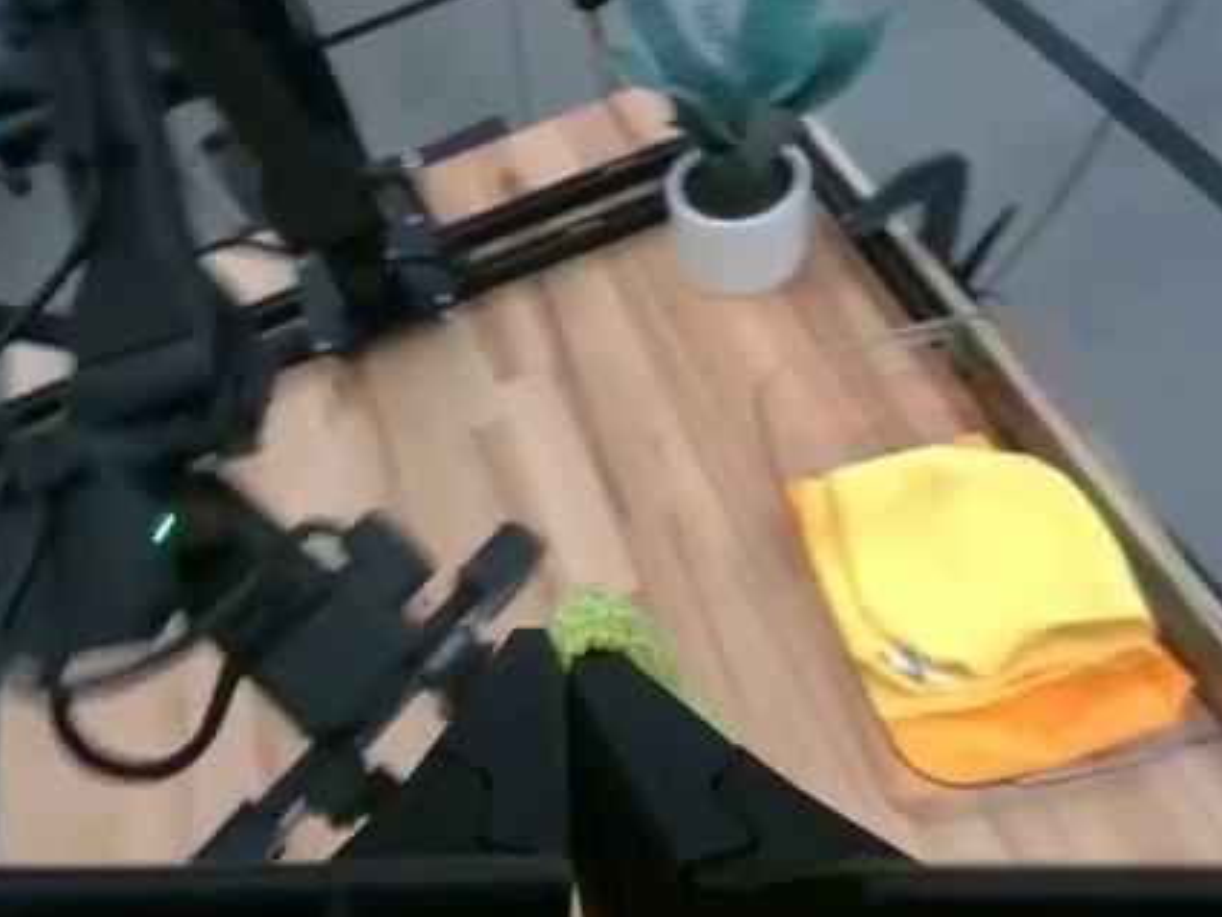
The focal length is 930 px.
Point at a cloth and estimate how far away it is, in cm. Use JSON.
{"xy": [1021, 676], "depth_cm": 48.6}
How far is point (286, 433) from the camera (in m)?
0.754
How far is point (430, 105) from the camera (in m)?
2.422
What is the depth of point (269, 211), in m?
0.648
